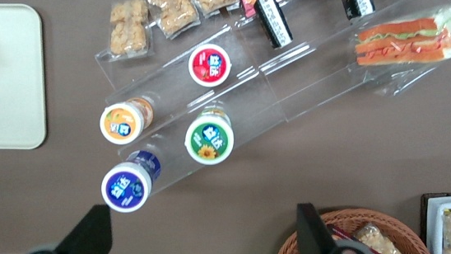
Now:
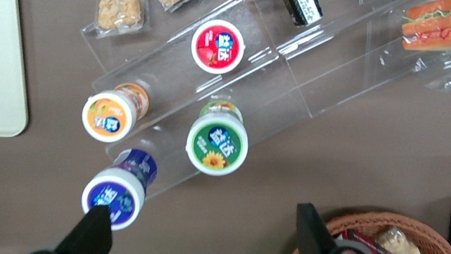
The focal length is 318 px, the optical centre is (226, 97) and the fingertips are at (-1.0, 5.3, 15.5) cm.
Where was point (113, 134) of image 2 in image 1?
[125, 138]
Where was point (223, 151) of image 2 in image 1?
[214, 144]
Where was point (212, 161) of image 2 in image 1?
[206, 152]
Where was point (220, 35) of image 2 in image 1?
[211, 55]
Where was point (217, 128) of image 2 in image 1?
[209, 126]
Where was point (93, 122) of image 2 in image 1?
[109, 128]
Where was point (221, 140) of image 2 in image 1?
[212, 136]
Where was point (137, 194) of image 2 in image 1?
[146, 182]
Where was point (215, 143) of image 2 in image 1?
[207, 138]
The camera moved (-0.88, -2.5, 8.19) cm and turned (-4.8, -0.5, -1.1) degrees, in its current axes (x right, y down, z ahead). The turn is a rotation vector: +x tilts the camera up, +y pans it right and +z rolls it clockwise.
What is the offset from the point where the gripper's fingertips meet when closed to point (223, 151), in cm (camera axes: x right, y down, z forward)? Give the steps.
Same point in image 1: (214, 144)
Lens distortion: small
Without the rotation = (214, 144) rotated by (4.8, 0.5, 1.1) degrees = (216, 117)
Shift in y = 117 - 151 = -34 px
Pixels from centre = 117 - 97 = 20 px
Depth = (focal length · move down - pixels from centre · move ahead) / shift = (318 · (-2.5) - 20 · 8.19) / (-34) = (-795 - 163.8) / (-34) = -958.8 / (-34) = 28.2 cm
Right of the camera = (x - centre x) · depth / focal length = (223 - 226) · 28.2 / 318 = -0.3 cm
Down from the camera = (y - centre y) · depth / focal length = (151 - 97) · 28.2 / 318 = 4.8 cm
From the fingertips = (right, down, depth) - fingertips = (-0.3, 4.8, 28.2) - (-1.0, 5.3, 15.5) = (0.7, -0.5, 12.7) cm
If I closed now, would that point be between the fingertips? no
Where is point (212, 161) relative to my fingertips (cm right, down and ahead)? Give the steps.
Same point in image 1: (206, 152)
Lens distortion: small
Without the rotation = (206, 152) rotated by (4.8, 0.5, 1.1) degrees = (208, 125)
Shift in y = 125 - 161 = -36 px
Pixels from centre = 125 - 97 = 28 px
Depth = (focal length · move down - pixels from centre · move ahead) / shift = (318 · (-2.5) - 28 · 8.19) / (-36) = (-795 - 229.32) / (-36) = -1024.32 / (-36) = 28.5 cm
Right of the camera = (x - centre x) · depth / focal length = (212 - 226) · 28.5 / 318 = -1.3 cm
Down from the camera = (y - centre y) · depth / focal length = (161 - 97) · 28.5 / 318 = 5.7 cm
From the fingertips = (right, down, depth) - fingertips = (-1.3, 5.7, 28.5) - (-1.0, 5.3, 15.5) = (-0.3, 0.4, 13.0) cm
If I closed now, would that point be between the fingertips? no
